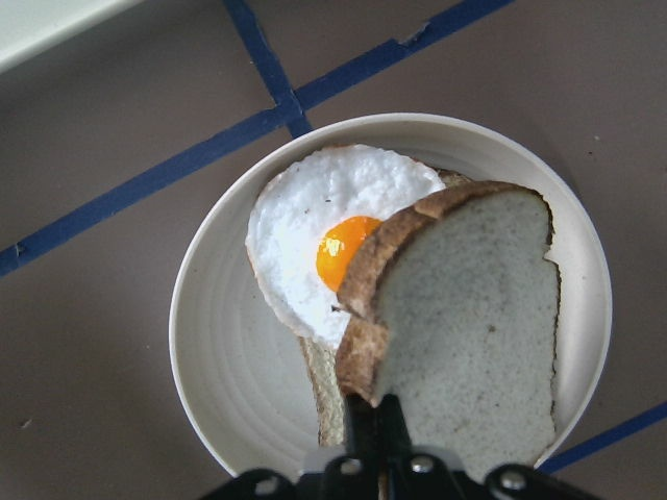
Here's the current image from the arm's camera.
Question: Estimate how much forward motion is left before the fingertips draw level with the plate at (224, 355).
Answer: approx. 0.071 m

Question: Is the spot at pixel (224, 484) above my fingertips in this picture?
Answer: no

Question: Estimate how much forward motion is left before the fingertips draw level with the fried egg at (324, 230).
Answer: approx. 0.046 m

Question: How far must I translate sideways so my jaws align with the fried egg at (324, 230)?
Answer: left by 0.016 m

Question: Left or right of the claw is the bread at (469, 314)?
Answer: right

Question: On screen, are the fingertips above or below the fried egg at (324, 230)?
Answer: below

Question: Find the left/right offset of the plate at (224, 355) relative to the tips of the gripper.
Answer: left by 0.065 m

